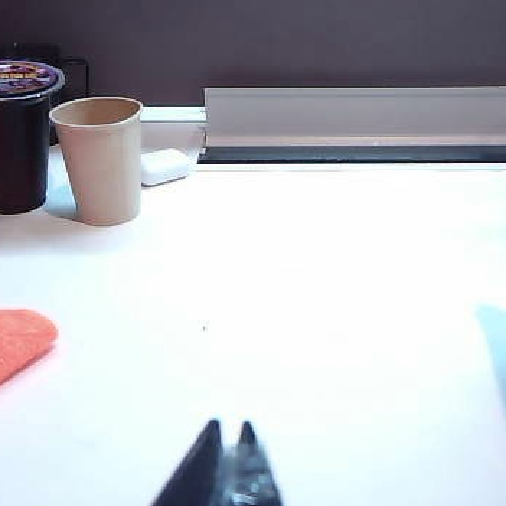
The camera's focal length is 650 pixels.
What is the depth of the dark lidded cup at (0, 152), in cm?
55.8
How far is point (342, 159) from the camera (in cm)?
68.8
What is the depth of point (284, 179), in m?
0.641
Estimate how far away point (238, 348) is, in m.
0.407
